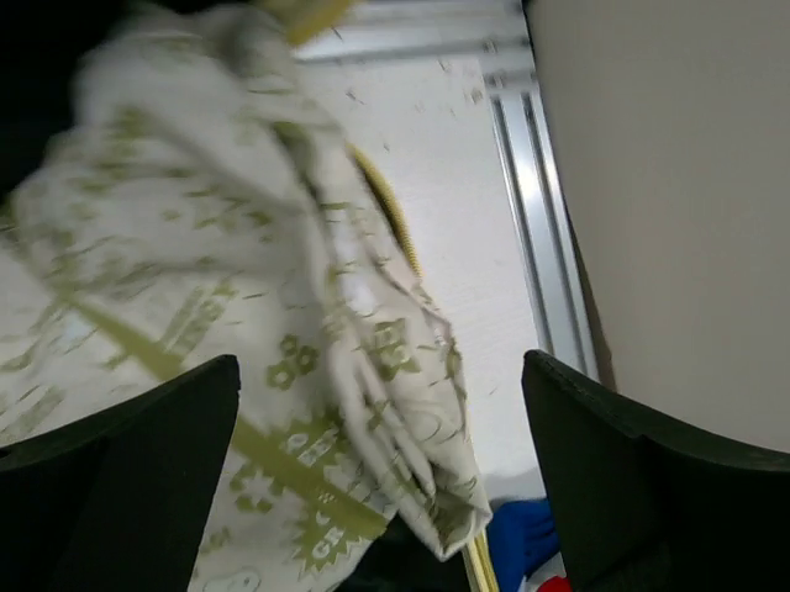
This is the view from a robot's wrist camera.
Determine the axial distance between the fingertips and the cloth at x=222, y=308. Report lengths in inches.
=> 3.3
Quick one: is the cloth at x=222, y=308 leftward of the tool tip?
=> Yes
